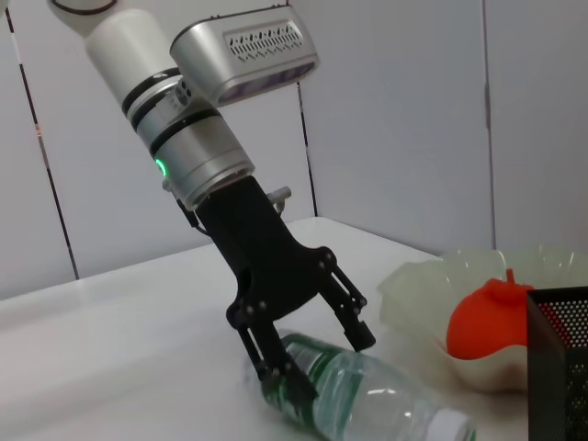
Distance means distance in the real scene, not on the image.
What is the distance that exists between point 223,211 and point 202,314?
0.312 meters

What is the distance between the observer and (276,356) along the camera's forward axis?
0.357 metres

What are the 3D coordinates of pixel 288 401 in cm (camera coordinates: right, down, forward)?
(-0.8, 12.5, 38.9)

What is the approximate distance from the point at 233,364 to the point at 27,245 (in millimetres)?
469

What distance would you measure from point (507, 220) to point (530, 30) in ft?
0.643

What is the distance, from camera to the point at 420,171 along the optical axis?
717 millimetres

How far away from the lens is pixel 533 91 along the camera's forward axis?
540 mm

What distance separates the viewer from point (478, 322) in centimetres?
41.7

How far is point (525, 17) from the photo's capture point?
52.6 cm

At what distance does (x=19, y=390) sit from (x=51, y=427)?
9.1 centimetres

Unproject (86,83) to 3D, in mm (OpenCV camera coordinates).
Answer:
(-308, -200, 811)

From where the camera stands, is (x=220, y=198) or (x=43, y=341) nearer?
(x=220, y=198)

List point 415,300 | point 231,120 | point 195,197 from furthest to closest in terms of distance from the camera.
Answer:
point 231,120 → point 415,300 → point 195,197

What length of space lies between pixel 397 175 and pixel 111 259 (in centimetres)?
46.3

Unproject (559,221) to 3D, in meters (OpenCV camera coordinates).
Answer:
(0.255, 0.000, 0.550)

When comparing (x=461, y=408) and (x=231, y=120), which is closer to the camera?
(x=461, y=408)

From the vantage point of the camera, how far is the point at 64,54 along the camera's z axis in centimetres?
79.1

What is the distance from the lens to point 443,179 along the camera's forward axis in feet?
2.244

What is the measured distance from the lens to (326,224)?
939 millimetres

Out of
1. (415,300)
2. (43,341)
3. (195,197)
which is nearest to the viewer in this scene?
(195,197)

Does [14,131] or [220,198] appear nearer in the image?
[220,198]

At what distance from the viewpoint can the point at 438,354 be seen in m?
0.405

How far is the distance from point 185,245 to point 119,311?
0.241 metres
